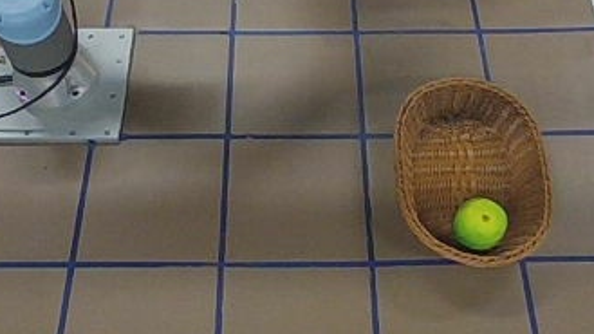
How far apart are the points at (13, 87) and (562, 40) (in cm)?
102.9
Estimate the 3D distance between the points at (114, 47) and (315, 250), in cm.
55.5
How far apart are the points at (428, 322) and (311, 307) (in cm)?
18.0
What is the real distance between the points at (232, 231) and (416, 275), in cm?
30.4
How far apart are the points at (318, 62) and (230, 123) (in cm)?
21.2
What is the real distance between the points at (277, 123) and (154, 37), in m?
0.316
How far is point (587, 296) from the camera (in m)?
1.029
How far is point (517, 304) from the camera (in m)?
1.025
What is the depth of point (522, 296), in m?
1.031
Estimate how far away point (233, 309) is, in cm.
102.7
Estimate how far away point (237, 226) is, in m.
1.093
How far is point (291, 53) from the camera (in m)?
1.274
